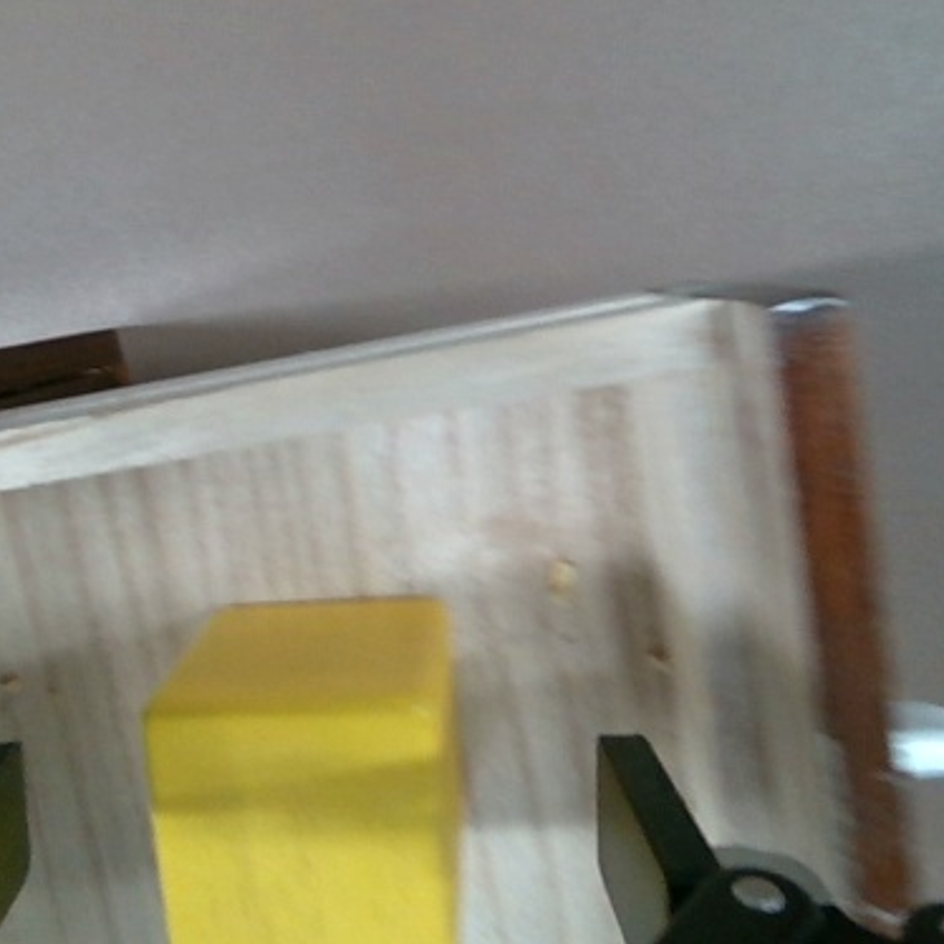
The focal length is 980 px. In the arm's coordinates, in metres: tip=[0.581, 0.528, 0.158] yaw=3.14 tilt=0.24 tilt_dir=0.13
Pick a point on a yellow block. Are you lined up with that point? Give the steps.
Yellow block: at (301, 728)
Spot straight below the gripper: (313, 758)
Error right in the image ~ -0.001 m
Error up in the image ~ 0.007 m
Image right, in the arm's axes = (cos(yaw), sin(yaw)) = (cos(3.14), sin(3.14)) = (-1.000, 0.002)
Image up, in the arm's axes = (-sin(yaw), cos(yaw)) = (-0.002, -1.000)
Move = error right * image right + error up * image up = -0.001 * (-1.000, 0.002) + 0.007 * (-0.002, -1.000) = (0.001, -0.007) m
Target = tip + move = (0.581, 0.528) + (0.001, -0.007) = (0.582, 0.521) m
Length of the move = sqrt(0.001**2 + (-0.007)**2) = 0.007 m
Lined up (within 0.02 m)? 0.007 < 0.02, so yes
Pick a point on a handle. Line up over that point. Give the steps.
Handle: at (935, 740)
Spot straight below the gripper: (313, 758)
Error right in the image ~ 0.103 m
Error up in the image ~ 0.000 m
Image right, in the arm's axes = (cos(yaw), sin(yaw)) = (cos(3.14), sin(3.14)) = (-1.000, 0.002)
Image up, in the arm's axes = (-sin(yaw), cos(yaw)) = (-0.002, -1.000)
Move = error right * image right + error up * image up = 0.103 * (-1.000, 0.002) + 0.000 * (-0.002, -1.000) = (-0.103, 0.000) m
Target = tip + move = (0.581, 0.528) + (-0.103, 0.000) = (0.478, 0.528) m
Length of the move = sqrt((-0.103)**2 + 0.000**2) = 0.103 m
Lined up before moving (within 0.02 m)? 0.103 >= 0.02, so no
